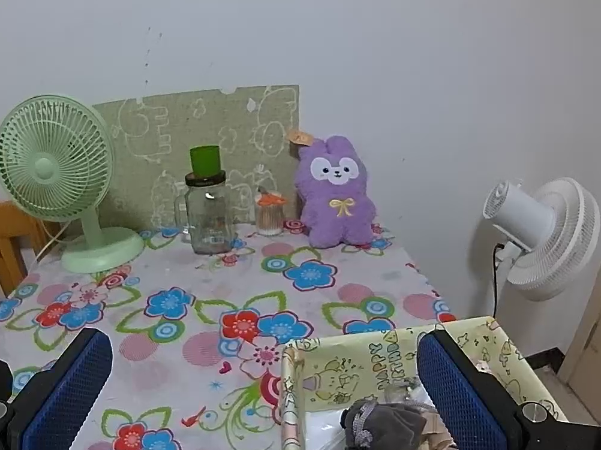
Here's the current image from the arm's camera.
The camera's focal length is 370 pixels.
Q: Please work out how wide the purple plush is. (in millimetres)
A: 119 mm.
Q: What's the camera's distance to the white floor fan? (in millimetres)
A: 602 mm.
Q: Which of the yellow patterned box and the purple plush is the camera farther from?
A: The purple plush.
Q: Kindly provide the distance between the yellow patterned box @ column 331, row 372 and the purple plush @ column 331, row 175. (in millimetres)
A: 429 mm.
